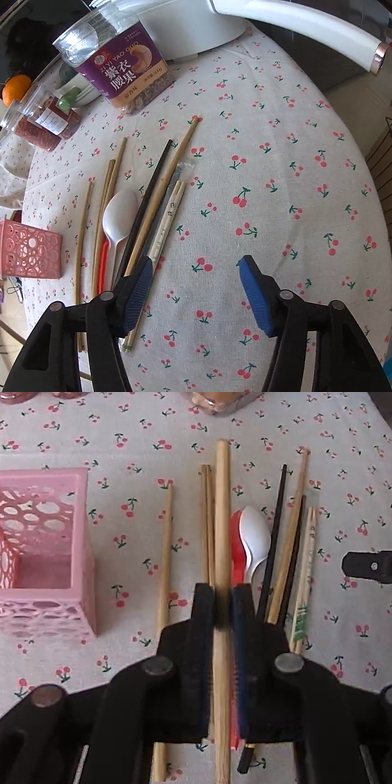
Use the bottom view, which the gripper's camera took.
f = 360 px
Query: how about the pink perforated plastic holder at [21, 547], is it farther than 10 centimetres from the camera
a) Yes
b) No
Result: a
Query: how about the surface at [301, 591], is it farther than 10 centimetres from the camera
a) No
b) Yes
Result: b
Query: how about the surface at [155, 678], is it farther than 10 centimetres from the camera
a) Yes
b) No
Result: b
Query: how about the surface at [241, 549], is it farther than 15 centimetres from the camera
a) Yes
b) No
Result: a
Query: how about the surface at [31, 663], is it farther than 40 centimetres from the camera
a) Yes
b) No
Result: b
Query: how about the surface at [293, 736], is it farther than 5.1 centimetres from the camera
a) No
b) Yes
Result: b
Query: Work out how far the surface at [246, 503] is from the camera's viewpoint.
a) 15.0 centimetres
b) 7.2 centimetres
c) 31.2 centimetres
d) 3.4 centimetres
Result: c
